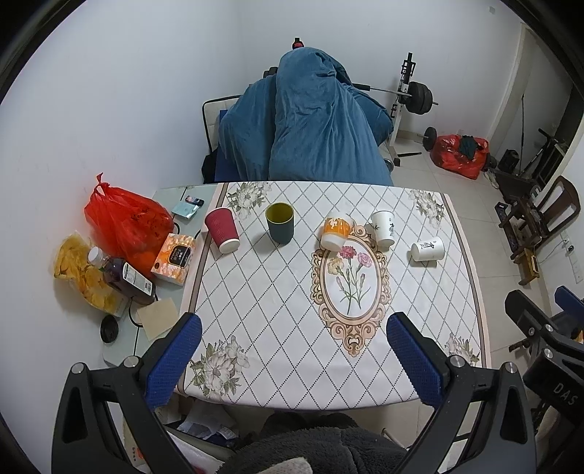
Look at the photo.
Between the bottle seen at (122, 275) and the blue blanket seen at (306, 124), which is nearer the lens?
the bottle

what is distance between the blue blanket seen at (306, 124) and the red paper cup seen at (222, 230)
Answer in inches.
21.7 inches

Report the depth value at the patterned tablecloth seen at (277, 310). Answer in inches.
20.9 inches

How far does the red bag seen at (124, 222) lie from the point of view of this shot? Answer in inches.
18.8 inches

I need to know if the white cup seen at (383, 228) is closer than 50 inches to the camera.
yes

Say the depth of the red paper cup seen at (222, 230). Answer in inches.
22.8 inches

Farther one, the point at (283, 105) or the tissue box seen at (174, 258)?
the point at (283, 105)

